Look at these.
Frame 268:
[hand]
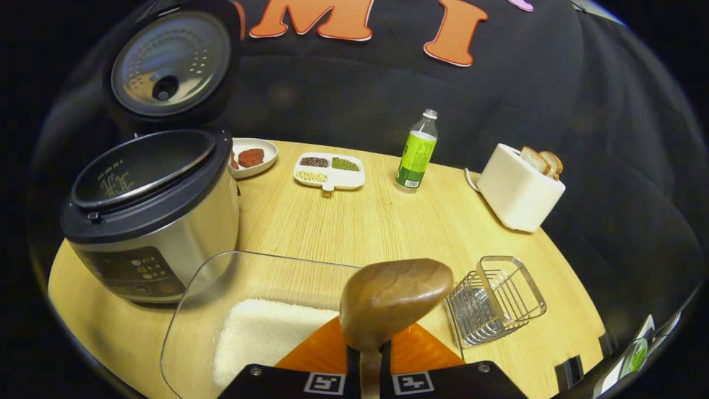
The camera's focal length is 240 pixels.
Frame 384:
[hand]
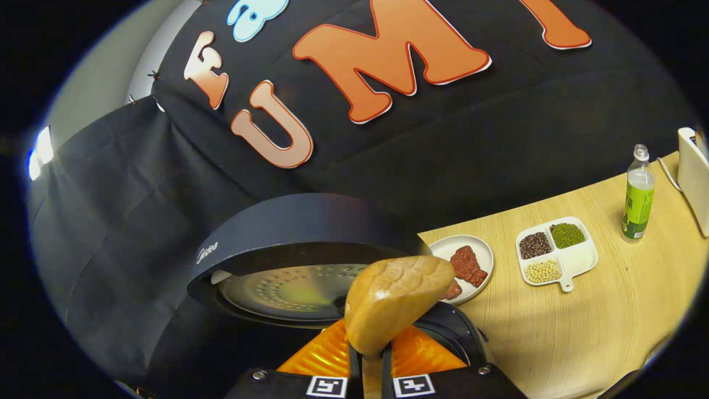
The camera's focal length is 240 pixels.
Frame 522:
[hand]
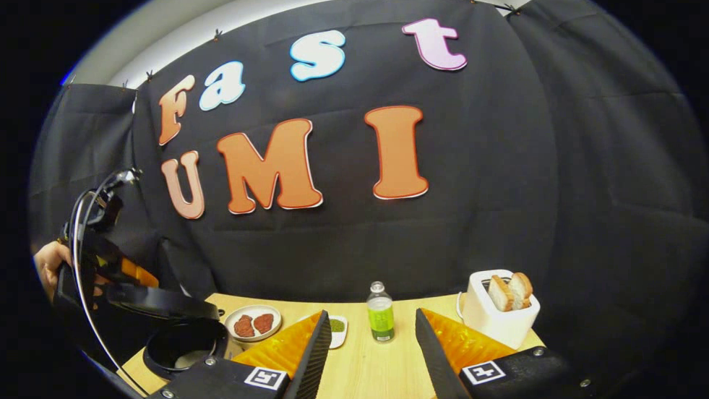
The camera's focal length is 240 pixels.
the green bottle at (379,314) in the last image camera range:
0.460 metres
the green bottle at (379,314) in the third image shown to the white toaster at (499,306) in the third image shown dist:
0.266 metres
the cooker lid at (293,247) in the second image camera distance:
0.103 metres
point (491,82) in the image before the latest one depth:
0.365 metres
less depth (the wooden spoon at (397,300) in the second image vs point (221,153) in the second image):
The wooden spoon at (397,300) in the second image
